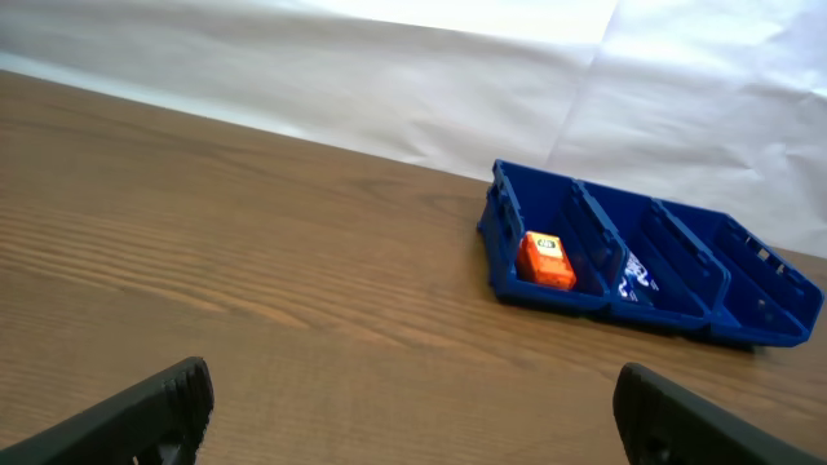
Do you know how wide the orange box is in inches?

1.9 inches

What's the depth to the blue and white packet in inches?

16.5 inches

